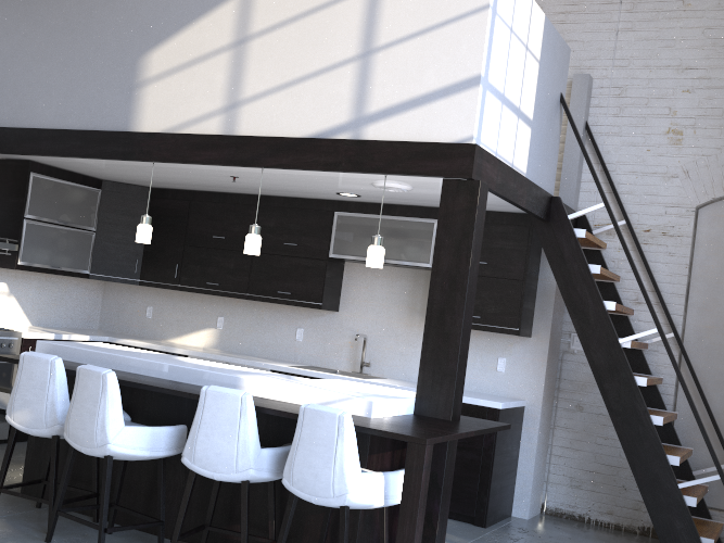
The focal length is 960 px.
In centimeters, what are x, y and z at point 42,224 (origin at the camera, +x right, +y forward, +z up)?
(-269, 792, 40)

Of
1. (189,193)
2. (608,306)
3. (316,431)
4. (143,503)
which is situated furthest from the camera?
(189,193)

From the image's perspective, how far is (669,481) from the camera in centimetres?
651

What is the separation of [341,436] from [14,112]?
3.98m

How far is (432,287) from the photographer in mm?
5407

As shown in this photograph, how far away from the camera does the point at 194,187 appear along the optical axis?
832 centimetres

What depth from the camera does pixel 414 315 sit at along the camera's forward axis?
26.0 ft

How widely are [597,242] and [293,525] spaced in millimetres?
3507

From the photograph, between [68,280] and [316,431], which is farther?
[68,280]

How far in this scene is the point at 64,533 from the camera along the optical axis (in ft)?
16.7

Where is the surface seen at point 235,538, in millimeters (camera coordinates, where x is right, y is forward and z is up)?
(-681, 5128, -1428)

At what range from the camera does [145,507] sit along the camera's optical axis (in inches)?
212

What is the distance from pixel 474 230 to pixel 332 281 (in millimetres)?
2859

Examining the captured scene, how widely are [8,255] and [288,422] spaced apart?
12.4 feet

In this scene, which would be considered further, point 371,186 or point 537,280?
point 537,280

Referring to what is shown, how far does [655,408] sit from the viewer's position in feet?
24.3

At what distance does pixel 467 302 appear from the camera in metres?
5.35

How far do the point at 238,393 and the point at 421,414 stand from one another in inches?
47.8

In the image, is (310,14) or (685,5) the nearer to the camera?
(310,14)

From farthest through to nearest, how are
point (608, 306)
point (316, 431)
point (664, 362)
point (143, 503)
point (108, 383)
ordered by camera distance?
point (664, 362) → point (608, 306) → point (143, 503) → point (108, 383) → point (316, 431)

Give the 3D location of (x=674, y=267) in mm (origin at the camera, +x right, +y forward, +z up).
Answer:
(2369, 7539, 30)

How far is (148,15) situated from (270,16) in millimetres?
972

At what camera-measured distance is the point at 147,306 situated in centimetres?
904
